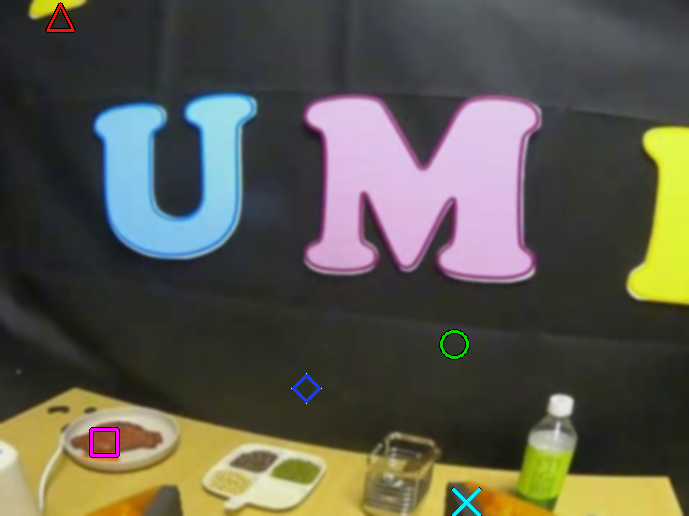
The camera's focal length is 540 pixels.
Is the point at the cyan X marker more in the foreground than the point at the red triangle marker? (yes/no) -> yes
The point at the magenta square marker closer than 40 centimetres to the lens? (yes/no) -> no
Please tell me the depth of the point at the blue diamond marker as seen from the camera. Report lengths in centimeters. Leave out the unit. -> 88.2
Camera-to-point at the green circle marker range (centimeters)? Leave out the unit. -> 79.7
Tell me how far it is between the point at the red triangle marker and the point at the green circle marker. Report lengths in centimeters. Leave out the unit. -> 106.1
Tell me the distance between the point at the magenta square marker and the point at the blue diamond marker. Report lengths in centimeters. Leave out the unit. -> 35.8
